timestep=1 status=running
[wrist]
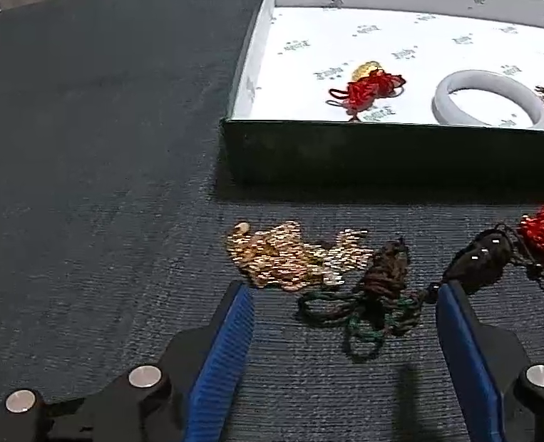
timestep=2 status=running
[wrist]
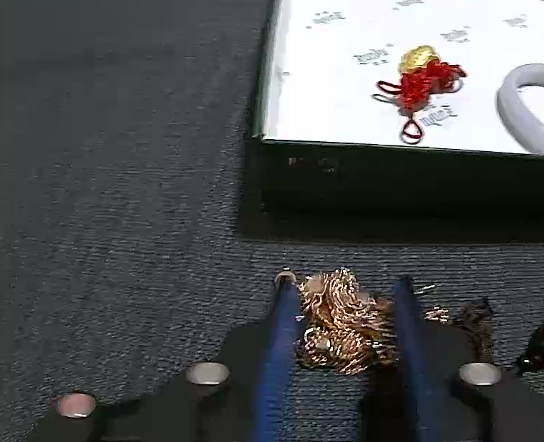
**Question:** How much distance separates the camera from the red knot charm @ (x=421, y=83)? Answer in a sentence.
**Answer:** The depth at the red knot charm @ (x=421, y=83) is 0.172 meters.

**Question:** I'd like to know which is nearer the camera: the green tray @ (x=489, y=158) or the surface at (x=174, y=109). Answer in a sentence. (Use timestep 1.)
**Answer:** Checking the green tray @ (x=489, y=158) against the surface at (x=174, y=109), the one with less depth is the green tray @ (x=489, y=158).

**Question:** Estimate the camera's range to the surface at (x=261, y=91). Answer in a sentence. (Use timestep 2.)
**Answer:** The range from the camera to the surface at (x=261, y=91) is 0.143 meters.

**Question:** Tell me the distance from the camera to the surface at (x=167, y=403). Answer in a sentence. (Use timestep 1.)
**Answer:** Relative to the camera, the surface at (x=167, y=403) sits at a depth of 0.077 meters.

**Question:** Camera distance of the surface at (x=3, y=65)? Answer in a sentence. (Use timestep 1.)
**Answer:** The distance from the camera to the surface at (x=3, y=65) is 0.296 meters.

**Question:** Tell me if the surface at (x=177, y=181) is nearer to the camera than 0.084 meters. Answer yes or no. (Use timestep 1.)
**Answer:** no

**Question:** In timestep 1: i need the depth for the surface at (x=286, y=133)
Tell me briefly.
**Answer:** The surface at (x=286, y=133) sits 0.169 meters from the camera.

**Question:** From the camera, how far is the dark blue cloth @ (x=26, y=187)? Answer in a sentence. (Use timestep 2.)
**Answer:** The dark blue cloth @ (x=26, y=187) is at a depth of 0.158 meters.

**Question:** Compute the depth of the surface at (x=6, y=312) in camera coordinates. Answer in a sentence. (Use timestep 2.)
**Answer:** In camera coordinates, the surface at (x=6, y=312) has a depth of 0.128 meters.

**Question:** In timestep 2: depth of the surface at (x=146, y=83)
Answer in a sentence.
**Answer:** The camera is separated from the surface at (x=146, y=83) by 0.191 meters.

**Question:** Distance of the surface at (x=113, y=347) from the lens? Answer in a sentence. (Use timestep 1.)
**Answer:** In camera coordinates, the surface at (x=113, y=347) has a depth of 0.146 meters.

